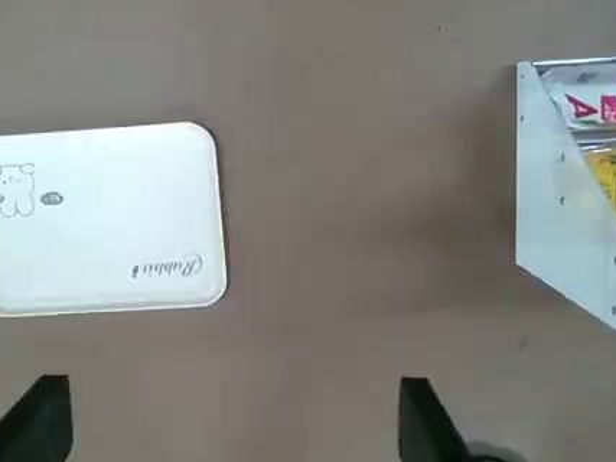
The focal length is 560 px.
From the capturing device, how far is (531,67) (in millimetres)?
621

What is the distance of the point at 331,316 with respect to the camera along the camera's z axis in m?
0.696

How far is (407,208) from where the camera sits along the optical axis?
2.202 feet

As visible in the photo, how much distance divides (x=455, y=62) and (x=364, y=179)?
0.546 feet

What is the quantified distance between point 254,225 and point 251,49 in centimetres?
20.3

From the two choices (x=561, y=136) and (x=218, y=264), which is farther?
(x=218, y=264)

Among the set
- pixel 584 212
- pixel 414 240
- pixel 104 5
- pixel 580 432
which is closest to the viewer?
pixel 584 212

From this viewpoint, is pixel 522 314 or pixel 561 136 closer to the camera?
pixel 561 136

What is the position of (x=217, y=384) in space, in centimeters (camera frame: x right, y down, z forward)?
(-11.5, 19.3, 70.9)

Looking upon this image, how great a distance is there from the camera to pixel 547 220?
60.5 centimetres

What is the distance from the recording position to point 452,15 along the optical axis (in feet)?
2.049

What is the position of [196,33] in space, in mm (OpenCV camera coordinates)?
(-125, -222, 614)

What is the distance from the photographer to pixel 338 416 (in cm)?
72.7

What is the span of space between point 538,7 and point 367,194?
0.280 m

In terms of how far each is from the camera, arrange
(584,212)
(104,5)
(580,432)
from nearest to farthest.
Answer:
(584,212) < (104,5) < (580,432)

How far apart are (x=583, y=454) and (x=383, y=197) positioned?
16.90 inches

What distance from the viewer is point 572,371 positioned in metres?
0.728

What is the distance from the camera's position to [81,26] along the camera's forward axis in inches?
23.81

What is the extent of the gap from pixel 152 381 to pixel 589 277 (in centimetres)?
50.8

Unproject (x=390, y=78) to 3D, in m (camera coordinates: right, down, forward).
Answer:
(0.093, -0.173, 0.636)

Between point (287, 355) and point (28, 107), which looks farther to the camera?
point (287, 355)

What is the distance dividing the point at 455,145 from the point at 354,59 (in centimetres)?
15.3

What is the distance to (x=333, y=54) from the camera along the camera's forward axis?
0.627 meters
